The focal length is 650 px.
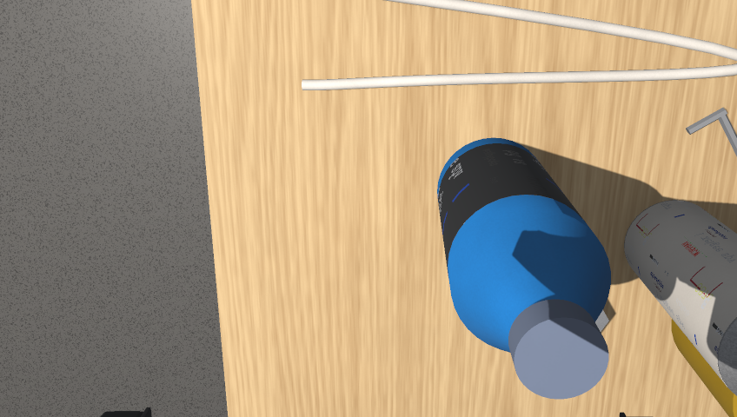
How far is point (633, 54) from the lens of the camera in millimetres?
361

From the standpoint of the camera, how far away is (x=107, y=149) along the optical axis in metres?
1.186

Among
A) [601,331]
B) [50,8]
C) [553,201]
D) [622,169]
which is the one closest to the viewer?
[553,201]

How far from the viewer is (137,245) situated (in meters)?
1.242

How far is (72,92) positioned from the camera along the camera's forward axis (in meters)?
1.156

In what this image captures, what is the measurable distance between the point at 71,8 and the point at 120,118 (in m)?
0.198

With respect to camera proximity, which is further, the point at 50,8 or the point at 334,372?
the point at 50,8

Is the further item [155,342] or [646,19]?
[155,342]

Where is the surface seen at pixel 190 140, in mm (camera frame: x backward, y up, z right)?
(-1171, 122, -318)

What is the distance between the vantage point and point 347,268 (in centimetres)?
41.1

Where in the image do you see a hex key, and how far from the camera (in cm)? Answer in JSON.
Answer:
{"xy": [723, 122], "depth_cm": 36.6}

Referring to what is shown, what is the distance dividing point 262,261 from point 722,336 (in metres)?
0.257

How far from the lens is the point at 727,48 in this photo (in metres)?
0.352

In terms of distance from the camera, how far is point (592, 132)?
0.376 meters

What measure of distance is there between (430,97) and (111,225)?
1.006 meters

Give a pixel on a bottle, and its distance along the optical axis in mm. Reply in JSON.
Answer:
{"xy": [524, 267], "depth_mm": 236}

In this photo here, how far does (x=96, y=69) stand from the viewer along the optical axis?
114.1 cm

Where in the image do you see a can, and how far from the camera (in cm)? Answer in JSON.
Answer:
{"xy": [691, 276], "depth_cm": 30.8}

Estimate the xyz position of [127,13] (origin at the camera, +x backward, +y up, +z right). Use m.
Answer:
(-1.108, 0.330, -0.408)

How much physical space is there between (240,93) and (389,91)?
8.7cm
